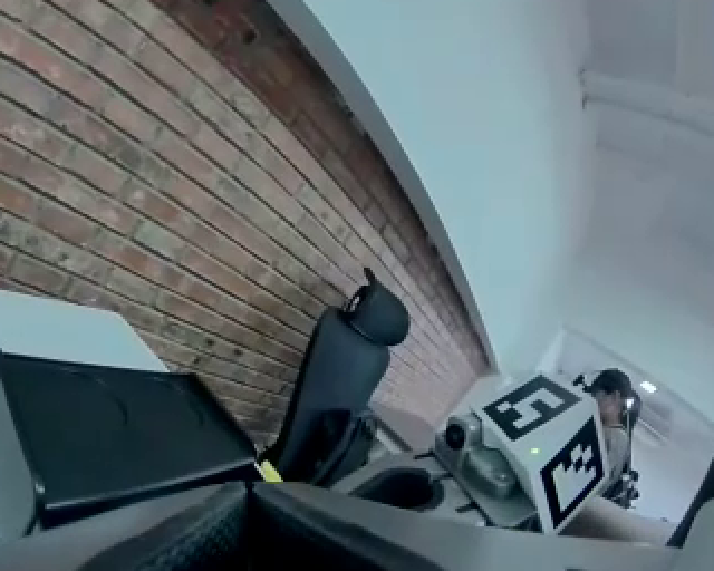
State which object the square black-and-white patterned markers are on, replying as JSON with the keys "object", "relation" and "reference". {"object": "square black-and-white patterned markers", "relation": "on", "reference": "white boxy object"}
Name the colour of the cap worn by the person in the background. The cap is black.
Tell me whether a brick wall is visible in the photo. Yes, a brick wall is visible.
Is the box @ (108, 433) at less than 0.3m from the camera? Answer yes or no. Yes.
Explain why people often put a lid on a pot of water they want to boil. A lid traps heat and steam, so the water boils sooner.
